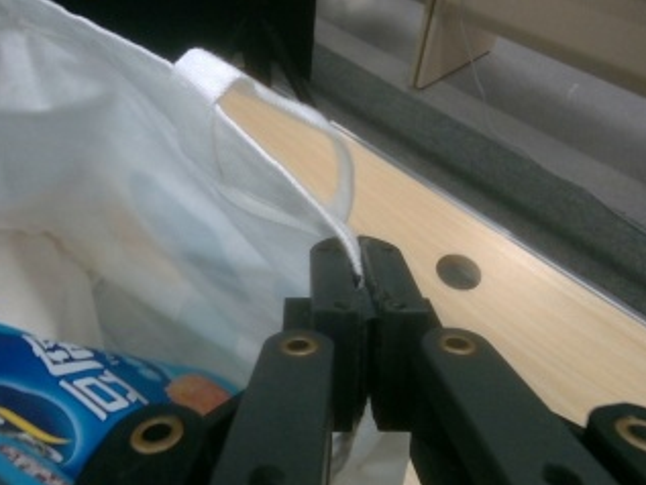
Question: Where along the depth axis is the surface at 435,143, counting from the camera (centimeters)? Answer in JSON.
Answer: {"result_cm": 169.5}

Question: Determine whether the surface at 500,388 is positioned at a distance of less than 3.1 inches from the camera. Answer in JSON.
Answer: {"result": true}

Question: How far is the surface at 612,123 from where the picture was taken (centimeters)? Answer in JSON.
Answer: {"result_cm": 185.9}

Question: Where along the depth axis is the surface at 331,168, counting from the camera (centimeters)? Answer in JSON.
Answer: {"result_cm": 59.7}

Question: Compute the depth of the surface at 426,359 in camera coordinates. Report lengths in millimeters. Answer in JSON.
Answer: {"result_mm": 69}

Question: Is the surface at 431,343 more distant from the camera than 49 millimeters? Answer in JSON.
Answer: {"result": true}

